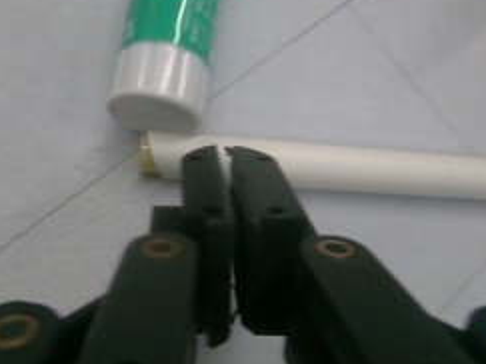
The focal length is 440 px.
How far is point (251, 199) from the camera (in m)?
0.084
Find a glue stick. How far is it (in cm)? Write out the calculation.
Location: (157, 103)
Edge pixels: (121, 51), (208, 62)
Apparent size = sqrt((208 - 121)^2 + (62 - 51)^2) = 88 px
Real size ≈ 2.2 cm
Distance = focal length * real size / apparent size = 440 * 2.2 / 88 = 11.0 cm
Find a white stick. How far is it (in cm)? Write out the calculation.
Location: (333, 169)
Edge pixels: (378, 193), (381, 151)
Apparent size = sqrt((381 - 378)^2 + (193 - 151)^2) = 42 px
Real size ≈ 1.2 cm
Distance = focal length * real size / apparent size = 440 * 1.2 / 42 = 12.6 cm
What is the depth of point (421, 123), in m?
0.138
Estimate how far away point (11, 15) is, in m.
0.124
